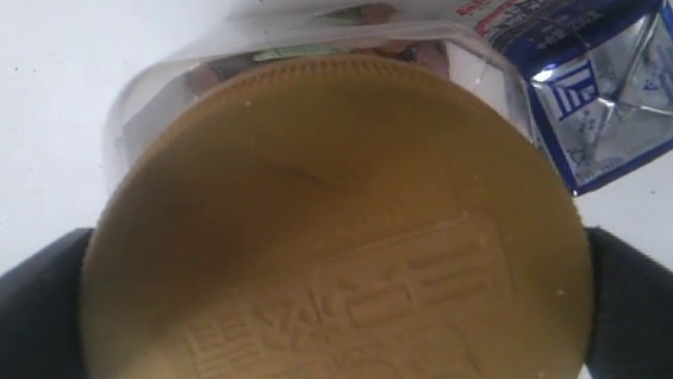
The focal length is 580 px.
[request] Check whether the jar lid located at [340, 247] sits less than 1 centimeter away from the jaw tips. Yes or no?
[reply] No.
